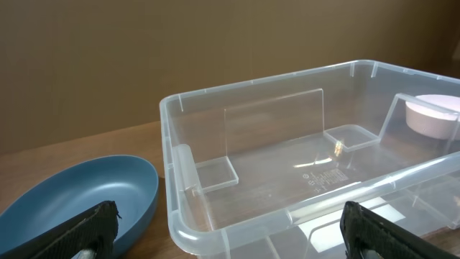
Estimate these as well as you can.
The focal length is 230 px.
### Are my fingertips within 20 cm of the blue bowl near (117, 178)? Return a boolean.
false

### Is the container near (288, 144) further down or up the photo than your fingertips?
up

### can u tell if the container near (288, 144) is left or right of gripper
right

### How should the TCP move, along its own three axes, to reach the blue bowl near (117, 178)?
left 0.19 m; down 0.17 m; forward 0.24 m

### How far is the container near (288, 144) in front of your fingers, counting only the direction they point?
0.32 m

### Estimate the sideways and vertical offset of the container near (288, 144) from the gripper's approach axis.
right 0.11 m; down 0.15 m

